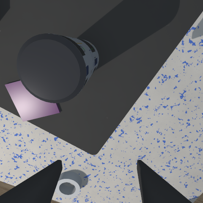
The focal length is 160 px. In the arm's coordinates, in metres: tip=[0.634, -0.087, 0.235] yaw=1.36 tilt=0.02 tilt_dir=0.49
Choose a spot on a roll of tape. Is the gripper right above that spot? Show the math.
Roll of tape: at (68, 190)
Spot straight below the gripper: (107, 92)
Gap right in the picture ≈ -0.082 m
Gap up in the picture ≈ -0.203 m
Picture right, in the arm's axes = (cos(yaw), sin(yaw)) = (cos(1.36), sin(1.36)) = (0.209, 0.978)
Picture up, in the arm's axes = (-sin(yaw), cos(yaw)) = (-0.978, 0.209)
Move = gap right × picture right + gap up × picture up = -0.082 × (0.209, 0.978) + (-0.203) × (-0.978, 0.209) = (0.181, -0.123) m
Target = tip + move = (0.634, -0.087) + (0.181, -0.123) = (0.815, -0.210) m
Distance to move = √(0.181² + (-0.123)²) = 0.219 m
Lined up (within 0.02 m)? 0.219 ≥ 0.02, so no
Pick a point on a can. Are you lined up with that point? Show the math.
Can: at (55, 66)
Spot straight below the gripper: (107, 92)
Gap right in the picture ≈ -0.032 m
Gap up in the picture ≈ 0.060 m
Picture right, in the arm's axes = (cos(yaw), sin(yaw)) = (cos(1.36), sin(1.36)) = (0.209, 0.978)
Picture up, in the arm's axes = (-sin(yaw), cos(yaw)) = (-0.978, 0.209)
Move = gap right × picture right + gap up × picture up = -0.032 × (0.209, 0.978) + 0.060 × (-0.978, 0.209) = (-0.065, -0.019) m
Target = tip + move = (0.634, -0.087) + (-0.065, -0.019) = (0.569, -0.106) m
Distance to move = √((-0.065)² + (-0.019)²) = 0.068 m
Lined up (within 0.02 m)? 0.068 ≥ 0.02, so no
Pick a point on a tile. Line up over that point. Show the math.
Tile: at (29, 102)
Spot straight below the gripper: (107, 92)
Gap right in the picture ≈ -0.128 m
Gap up in the picture ≈ -0.015 m
Picture right, in the arm's axes = (cos(yaw), sin(yaw)) = (cos(1.36), sin(1.36)) = (0.209, 0.978)
Picture up, in the arm's axes = (-sin(yaw), cos(yaw)) = (-0.978, 0.209)
Move = gap right × picture right + gap up × picture up = -0.128 × (0.209, 0.978) + (-0.015) × (-0.978, 0.209) = (-0.012, -0.128) m
Target = tip + move = (0.634, -0.087) + (-0.012, -0.128) = (0.622, -0.215) m
Distance to move = √((-0.012)² + (-0.128)²) = 0.129 m
Lined up to begin with (within 0.02 m)? 0.129 ≥ 0.02, so no
